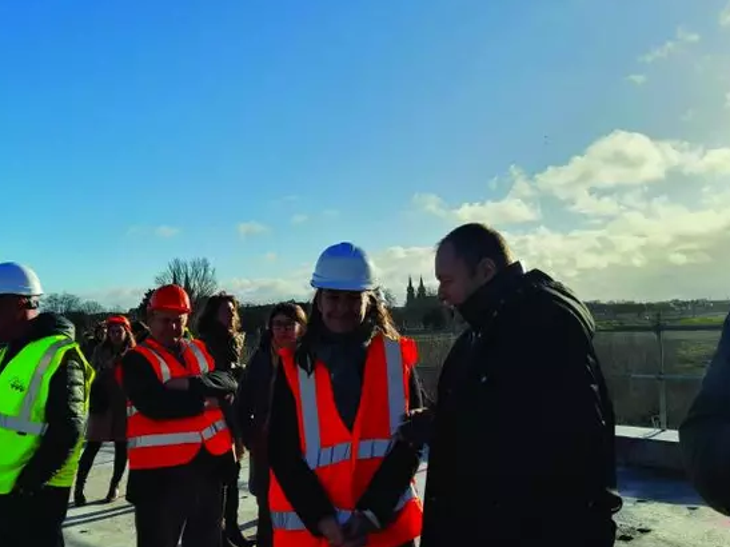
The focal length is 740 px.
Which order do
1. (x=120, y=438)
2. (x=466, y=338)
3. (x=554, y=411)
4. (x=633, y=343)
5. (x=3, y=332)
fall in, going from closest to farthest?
(x=554, y=411) → (x=466, y=338) → (x=3, y=332) → (x=120, y=438) → (x=633, y=343)

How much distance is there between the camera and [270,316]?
17.0 feet

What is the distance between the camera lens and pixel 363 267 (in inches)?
126

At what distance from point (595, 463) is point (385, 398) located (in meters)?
0.90

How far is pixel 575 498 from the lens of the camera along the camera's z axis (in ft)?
7.96

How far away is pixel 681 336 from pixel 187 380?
6.10 m

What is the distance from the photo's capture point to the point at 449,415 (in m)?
2.68

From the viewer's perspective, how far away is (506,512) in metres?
2.42

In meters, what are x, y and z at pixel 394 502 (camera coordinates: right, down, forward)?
(0.11, 0.90, 2.93)

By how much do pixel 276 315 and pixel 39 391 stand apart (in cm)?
192

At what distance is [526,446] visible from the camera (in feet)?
7.88

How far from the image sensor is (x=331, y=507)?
290cm

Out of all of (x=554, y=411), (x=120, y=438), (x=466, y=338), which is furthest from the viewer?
(x=120, y=438)

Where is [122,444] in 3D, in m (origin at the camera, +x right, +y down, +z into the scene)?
(-2.60, 1.84, 7.87)

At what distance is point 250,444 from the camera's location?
4.85 meters

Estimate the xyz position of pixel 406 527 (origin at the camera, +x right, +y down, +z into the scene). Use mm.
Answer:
(166, 1024, 3003)

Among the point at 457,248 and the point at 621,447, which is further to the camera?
the point at 621,447

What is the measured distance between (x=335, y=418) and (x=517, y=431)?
2.73ft

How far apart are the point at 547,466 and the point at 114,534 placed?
5.29 meters

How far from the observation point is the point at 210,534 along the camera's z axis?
423 cm

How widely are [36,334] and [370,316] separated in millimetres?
1697

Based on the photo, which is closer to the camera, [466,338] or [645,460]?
[466,338]

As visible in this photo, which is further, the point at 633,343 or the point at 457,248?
the point at 633,343
